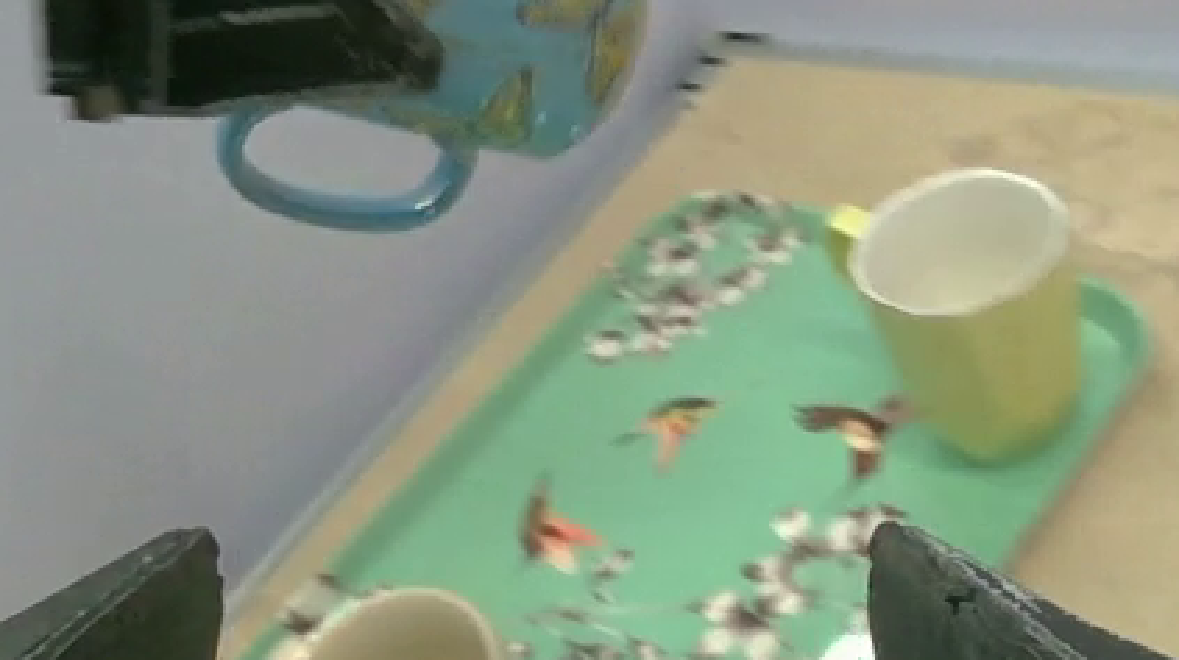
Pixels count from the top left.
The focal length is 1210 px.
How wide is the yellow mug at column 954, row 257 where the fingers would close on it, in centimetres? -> Best guess: 7.6 centimetres.
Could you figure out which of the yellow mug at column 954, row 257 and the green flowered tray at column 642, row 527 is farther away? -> Farther: the green flowered tray
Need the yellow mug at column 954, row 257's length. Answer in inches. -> It's 5.0 inches long.
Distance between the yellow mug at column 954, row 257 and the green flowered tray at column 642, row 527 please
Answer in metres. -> Around 0.202 metres, point to point.
